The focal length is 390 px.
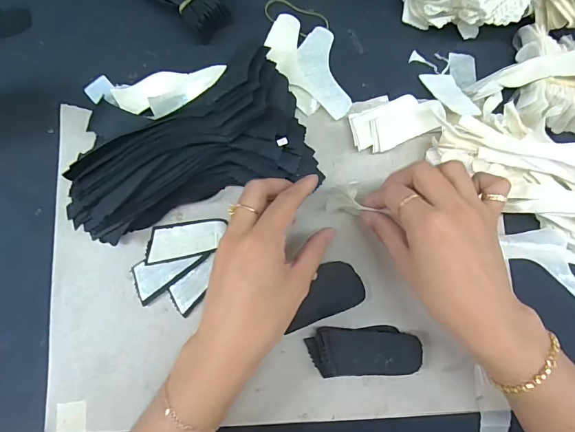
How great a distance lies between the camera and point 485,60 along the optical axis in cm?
36.3

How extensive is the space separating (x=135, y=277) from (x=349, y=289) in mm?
180

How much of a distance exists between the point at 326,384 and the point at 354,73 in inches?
10.88

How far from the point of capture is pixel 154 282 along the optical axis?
32.8 cm

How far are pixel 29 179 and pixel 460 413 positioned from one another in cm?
42.2

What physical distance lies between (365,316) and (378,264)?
0.046 meters

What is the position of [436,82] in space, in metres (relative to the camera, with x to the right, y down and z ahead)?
(0.137, -0.122, 0.356)

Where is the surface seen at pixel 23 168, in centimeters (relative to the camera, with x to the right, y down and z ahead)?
(-23.9, -4.3, 35.1)

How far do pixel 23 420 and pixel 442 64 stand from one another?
47.3 cm

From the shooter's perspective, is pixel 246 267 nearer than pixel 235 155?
Yes

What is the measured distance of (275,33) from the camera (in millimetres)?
352

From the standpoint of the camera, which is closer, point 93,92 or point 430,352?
point 430,352

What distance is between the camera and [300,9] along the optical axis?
1.219 feet

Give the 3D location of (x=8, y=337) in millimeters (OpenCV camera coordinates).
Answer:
(-233, 101, 323)

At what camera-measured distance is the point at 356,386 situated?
31.7 cm

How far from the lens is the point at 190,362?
0.833 ft

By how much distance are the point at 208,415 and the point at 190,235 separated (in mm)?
145

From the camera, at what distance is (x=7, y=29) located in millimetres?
367

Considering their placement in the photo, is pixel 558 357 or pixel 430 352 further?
pixel 430 352

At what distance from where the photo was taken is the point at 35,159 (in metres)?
0.350

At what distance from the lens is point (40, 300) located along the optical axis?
32.7 cm

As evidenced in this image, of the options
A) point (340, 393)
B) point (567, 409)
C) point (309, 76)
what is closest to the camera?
point (567, 409)

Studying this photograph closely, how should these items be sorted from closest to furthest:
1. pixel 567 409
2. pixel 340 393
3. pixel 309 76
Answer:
pixel 567 409 < pixel 340 393 < pixel 309 76
